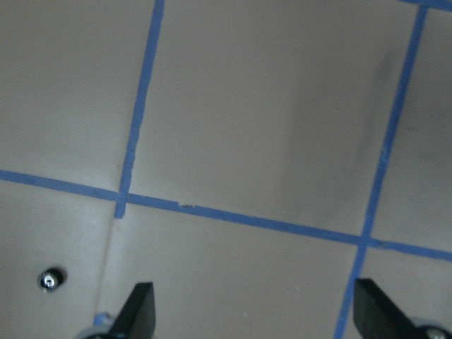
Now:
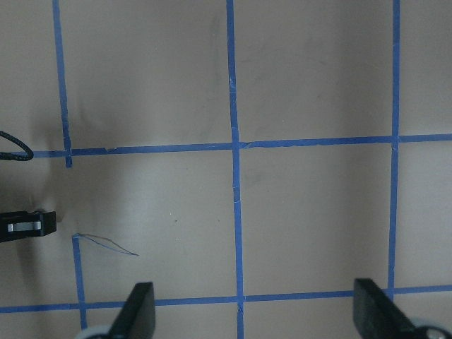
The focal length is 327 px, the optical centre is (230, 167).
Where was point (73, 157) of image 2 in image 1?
[128, 205]
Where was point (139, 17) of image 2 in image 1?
[281, 28]
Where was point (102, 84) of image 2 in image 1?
[200, 110]
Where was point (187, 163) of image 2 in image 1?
[290, 250]
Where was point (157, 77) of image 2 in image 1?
[283, 120]
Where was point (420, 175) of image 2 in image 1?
out of view
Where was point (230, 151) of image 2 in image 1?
[354, 247]
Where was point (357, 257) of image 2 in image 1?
out of view
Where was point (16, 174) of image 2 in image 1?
[38, 208]
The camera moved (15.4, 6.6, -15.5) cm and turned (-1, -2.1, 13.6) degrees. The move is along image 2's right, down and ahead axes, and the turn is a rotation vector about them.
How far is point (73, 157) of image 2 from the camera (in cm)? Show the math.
Same point in image 1: (128, 205)
Lens distortion: small
With the camera's turn undone = (128, 205) rotated by (1, 2.1, -13.6) degrees = (152, 220)
Parallax in x = 152 - 73 = 79 px
Pixels from centre = 152 - 230 = -78 px
Depth = (focal length · move right - pixels from centre · move ahead) / parallax = (327 · 15.4 - (-78) · (-15.5)) / 79 = (5035.8 - 1209) / 79 = 3826.8 / 79 = 48.4 cm
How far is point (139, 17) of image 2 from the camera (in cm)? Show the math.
Same point in image 1: (281, 28)
Lens distortion: small
With the camera's turn undone = (281, 28) rotated by (1, 2.1, -13.6) degrees = (258, 11)
Parallax in x = 258 - 139 = 119 px
Pixels from centre = 258 - 230 = 28 px
Depth = (focal length · move right - pixels from centre · move ahead) / parallax = (327 · 15.4 - 28 · (-15.5)) / 119 = (5035.8 - (-434)) / 119 = 5469.8 / 119 = 46.0 cm
